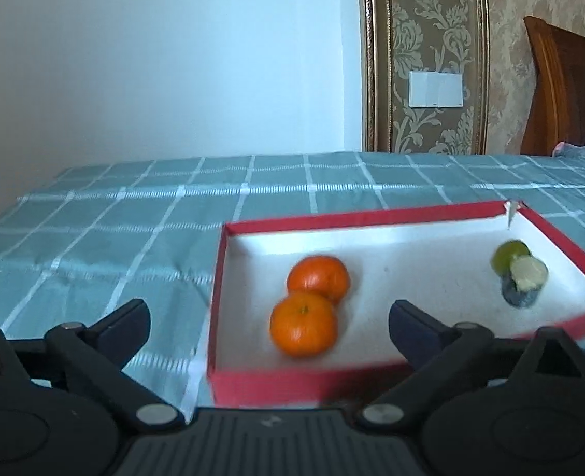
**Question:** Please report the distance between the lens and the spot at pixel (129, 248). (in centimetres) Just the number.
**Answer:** 37.7

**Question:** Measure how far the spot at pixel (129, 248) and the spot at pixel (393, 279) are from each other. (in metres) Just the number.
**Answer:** 0.261

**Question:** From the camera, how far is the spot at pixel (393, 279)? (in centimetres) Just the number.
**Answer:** 31.8

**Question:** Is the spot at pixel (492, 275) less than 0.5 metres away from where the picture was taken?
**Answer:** Yes.

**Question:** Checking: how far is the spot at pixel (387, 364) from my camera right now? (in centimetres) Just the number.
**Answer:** 19.3

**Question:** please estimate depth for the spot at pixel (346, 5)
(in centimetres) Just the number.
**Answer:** 77.7

